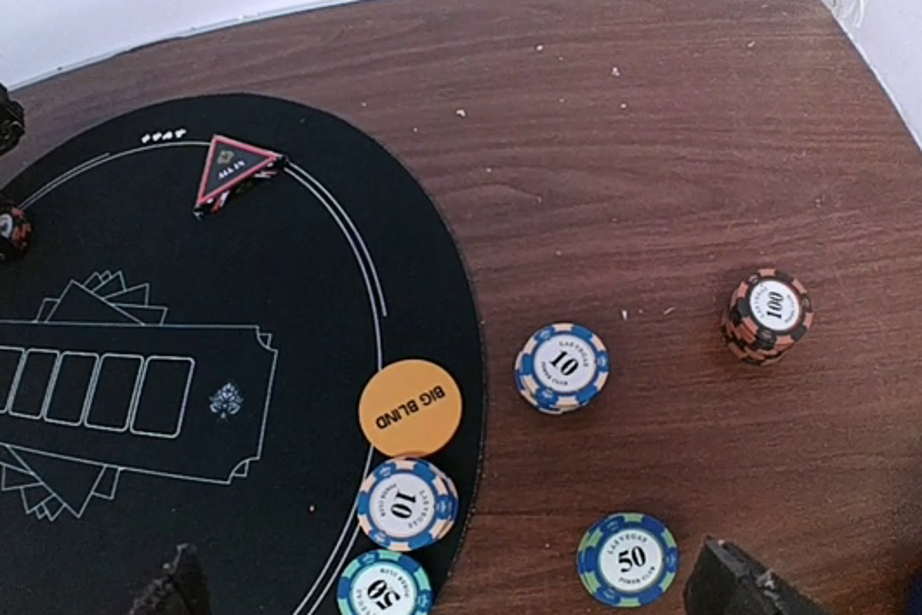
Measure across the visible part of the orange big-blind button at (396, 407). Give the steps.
Real span ≈ 4.9 cm
Edge pixels: (358, 407), (462, 407)
Apparent span = 462 − 358 = 104 px
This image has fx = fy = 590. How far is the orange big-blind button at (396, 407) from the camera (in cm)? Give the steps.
Depth = focal length × real span / apparent span = 590 × 4.9 / 104 = 27.8 cm
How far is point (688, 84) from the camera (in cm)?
36.6
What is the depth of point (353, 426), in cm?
27.1
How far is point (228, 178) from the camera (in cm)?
35.5
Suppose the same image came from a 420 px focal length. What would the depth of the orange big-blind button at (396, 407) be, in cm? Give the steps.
Depth = focal length × real span / apparent span = 420 × 4.9 / 104 = 19.8 cm
